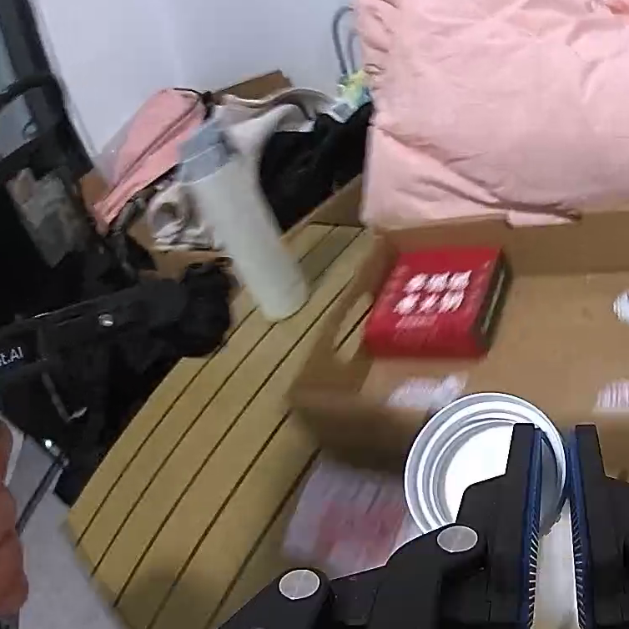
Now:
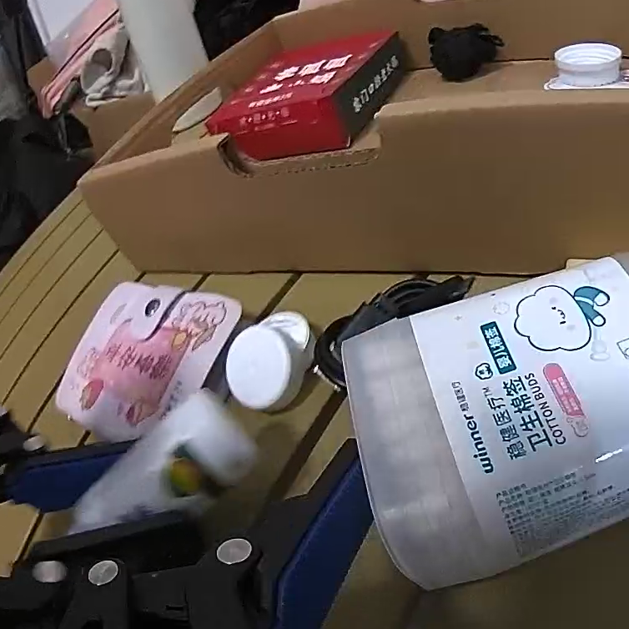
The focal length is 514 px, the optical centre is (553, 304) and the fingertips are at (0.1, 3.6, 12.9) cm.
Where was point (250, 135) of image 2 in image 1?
[401, 347]
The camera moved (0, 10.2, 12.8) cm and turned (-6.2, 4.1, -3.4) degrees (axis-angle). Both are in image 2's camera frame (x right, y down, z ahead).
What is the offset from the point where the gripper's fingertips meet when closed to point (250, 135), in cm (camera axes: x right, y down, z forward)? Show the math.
Same point in image 1: (401, 347)
Lens distortion: too large to triangulate
Depth ≈ 25.0 cm
Right of the camera ≈ -17.6 cm
Down from the camera ≈ -9.8 cm
Offset = (right, down, depth) - fingertips = (-17.6, -9.8, 25.0) - (0.1, 3.6, 12.9) = (-17.7, -13.4, 12.1) cm
Between the fingers? no
